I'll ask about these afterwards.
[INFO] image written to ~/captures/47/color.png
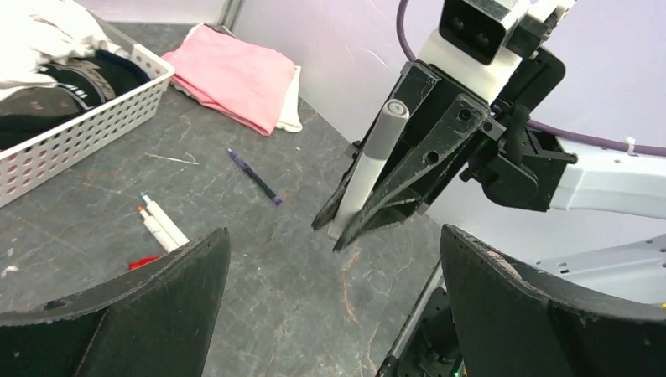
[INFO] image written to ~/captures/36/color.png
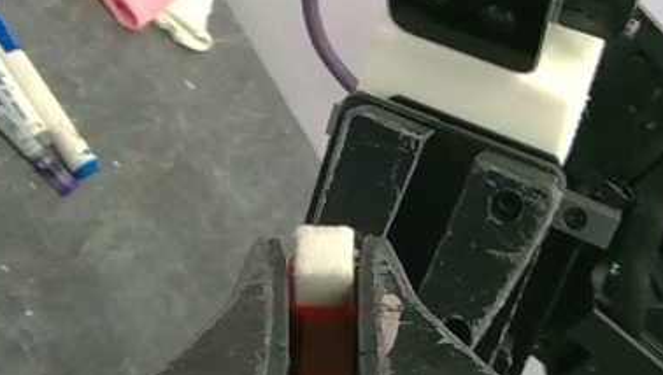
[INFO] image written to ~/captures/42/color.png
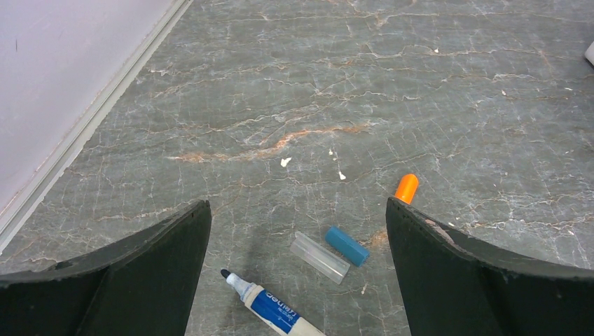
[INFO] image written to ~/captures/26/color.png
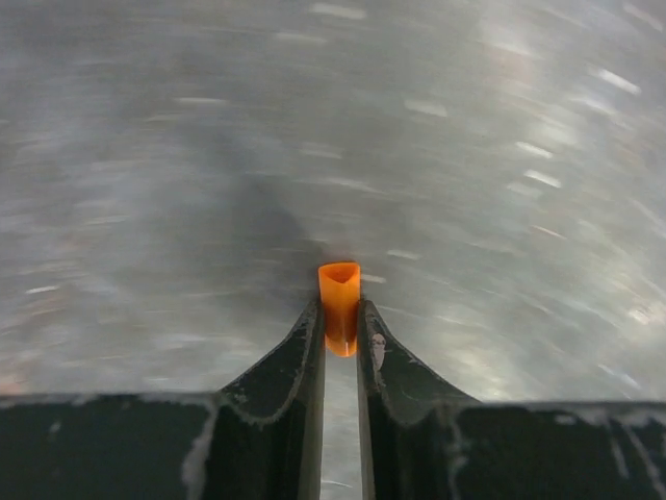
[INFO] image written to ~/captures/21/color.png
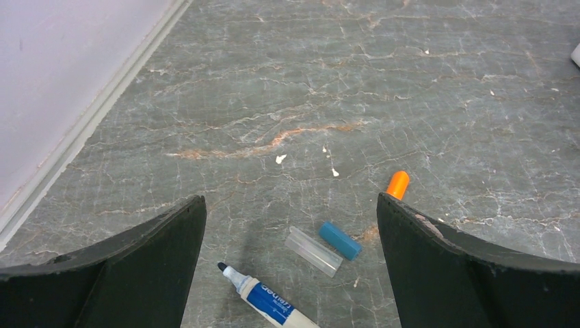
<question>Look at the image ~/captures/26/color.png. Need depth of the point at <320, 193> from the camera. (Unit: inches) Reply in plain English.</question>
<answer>The point at <320, 193> sits about 5.2 inches away.</answer>
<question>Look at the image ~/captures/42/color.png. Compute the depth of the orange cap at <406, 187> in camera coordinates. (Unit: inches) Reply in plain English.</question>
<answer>That's 8.7 inches.</answer>
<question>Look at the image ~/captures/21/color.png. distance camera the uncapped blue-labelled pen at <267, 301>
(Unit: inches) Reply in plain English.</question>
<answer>It's 7.0 inches away.</answer>
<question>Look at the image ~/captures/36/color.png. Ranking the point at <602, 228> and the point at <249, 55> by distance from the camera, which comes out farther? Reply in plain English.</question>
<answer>It would be the point at <249, 55>.</answer>
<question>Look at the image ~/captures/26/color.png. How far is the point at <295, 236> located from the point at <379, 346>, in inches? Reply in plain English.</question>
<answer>Around 2.0 inches.</answer>
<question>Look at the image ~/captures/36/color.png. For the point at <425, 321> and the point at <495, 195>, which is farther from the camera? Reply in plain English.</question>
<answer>I'd go with the point at <495, 195>.</answer>
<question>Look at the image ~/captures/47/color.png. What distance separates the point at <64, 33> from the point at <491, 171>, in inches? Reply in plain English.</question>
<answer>~19.7 inches</answer>
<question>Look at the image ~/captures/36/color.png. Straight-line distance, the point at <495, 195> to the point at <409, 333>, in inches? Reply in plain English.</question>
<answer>The distance is about 3.5 inches.</answer>
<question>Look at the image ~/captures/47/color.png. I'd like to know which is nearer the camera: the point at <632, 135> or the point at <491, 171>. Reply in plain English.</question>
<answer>It's the point at <491, 171>.</answer>
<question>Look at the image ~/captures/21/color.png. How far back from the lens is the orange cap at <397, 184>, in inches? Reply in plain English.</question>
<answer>Approximately 8.7 inches.</answer>
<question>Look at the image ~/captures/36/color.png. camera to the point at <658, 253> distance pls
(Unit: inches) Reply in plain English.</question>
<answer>Around 11.9 inches.</answer>
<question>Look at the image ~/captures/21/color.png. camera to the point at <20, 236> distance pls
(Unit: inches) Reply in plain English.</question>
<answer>Close to 8.8 inches.</answer>
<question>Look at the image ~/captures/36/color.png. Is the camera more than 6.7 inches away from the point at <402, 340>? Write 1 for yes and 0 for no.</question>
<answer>0</answer>
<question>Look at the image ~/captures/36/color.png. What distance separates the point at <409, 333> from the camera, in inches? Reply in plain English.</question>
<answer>About 3.8 inches.</answer>
